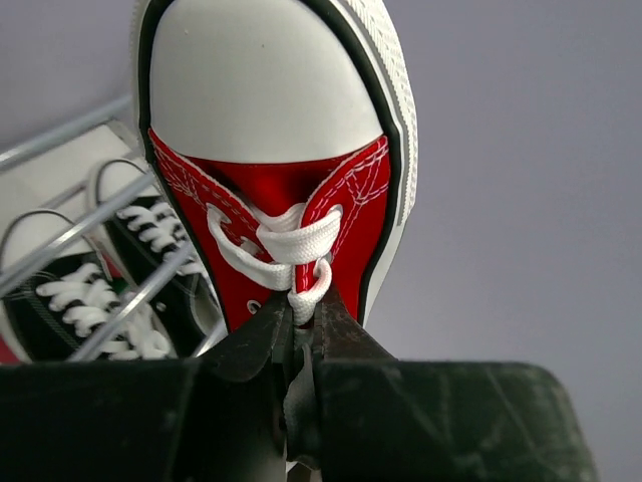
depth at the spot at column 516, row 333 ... 0.656 meters
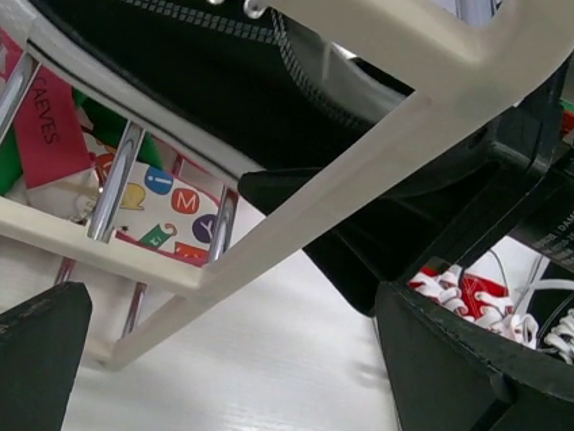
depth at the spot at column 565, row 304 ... 0.615 meters
